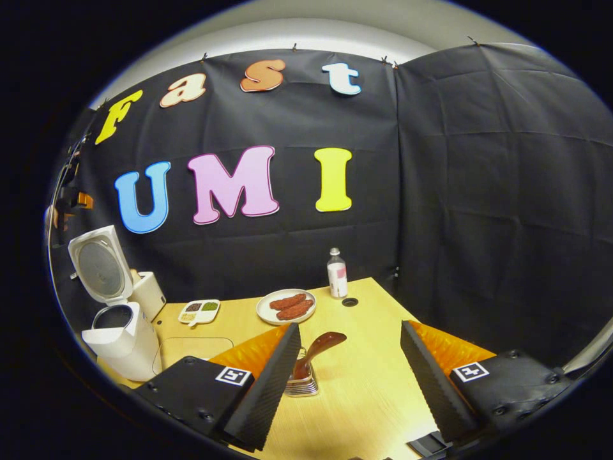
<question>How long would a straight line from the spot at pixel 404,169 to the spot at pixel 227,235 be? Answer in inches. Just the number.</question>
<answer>34.5</answer>
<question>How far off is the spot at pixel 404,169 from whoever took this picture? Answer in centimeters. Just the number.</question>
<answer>88.1</answer>
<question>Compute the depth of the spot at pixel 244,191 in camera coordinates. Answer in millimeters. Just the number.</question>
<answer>782</answer>
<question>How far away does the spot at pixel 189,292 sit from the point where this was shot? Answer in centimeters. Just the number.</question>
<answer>78.4</answer>
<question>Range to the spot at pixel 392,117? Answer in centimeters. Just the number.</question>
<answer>90.1</answer>
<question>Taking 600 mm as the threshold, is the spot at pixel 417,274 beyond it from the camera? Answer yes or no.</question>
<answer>yes</answer>
